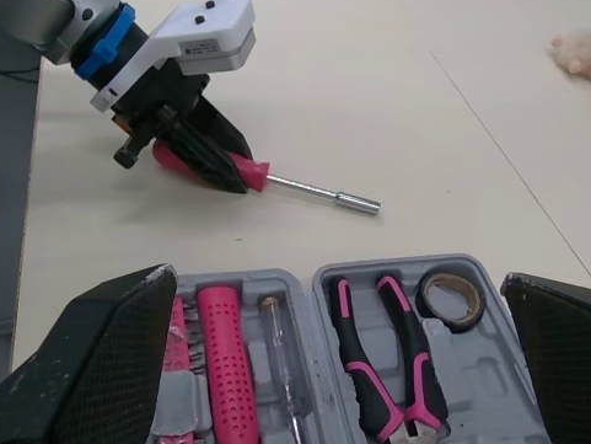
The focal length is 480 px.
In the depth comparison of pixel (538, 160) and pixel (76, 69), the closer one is pixel (76, 69).
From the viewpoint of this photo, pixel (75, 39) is 29.8cm away.
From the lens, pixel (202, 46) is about 28.3cm away.
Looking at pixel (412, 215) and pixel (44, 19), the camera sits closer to pixel (44, 19).
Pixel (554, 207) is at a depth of 40.2cm.
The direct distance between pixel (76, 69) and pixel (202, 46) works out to 8.8cm.
